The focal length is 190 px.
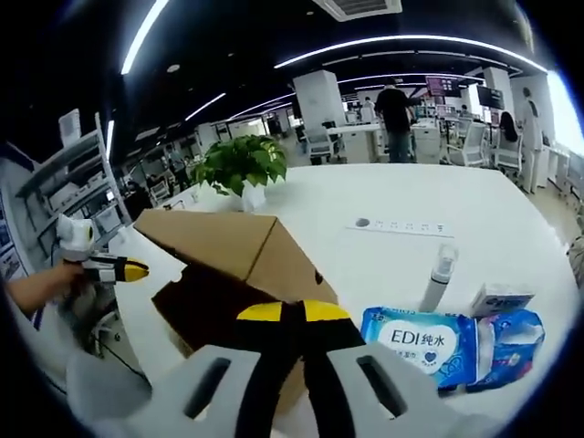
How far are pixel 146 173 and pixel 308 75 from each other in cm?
585.1

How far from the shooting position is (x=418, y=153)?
2338 millimetres

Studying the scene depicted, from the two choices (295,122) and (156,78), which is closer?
(156,78)

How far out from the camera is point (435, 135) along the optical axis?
6.768ft

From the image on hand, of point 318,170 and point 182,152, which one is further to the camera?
point 182,152

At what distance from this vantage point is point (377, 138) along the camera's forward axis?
305.1cm

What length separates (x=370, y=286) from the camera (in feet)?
1.013

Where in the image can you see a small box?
(500, 297)

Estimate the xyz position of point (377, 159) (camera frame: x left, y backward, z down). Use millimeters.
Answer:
(-1538, -3161, -1022)

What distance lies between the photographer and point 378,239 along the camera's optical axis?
0.417 m

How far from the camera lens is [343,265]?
1.232 feet

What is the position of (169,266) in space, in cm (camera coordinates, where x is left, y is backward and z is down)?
(39.9, -51.4, 16.7)

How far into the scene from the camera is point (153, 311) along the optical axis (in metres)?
0.342

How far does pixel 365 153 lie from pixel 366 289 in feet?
9.843

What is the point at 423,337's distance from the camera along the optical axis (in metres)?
0.161

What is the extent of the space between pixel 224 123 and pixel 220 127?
7.69 inches

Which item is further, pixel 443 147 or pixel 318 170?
pixel 443 147

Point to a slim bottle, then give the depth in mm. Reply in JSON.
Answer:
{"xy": [436, 275], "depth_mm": 186}

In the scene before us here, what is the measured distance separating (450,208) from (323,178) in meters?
0.587
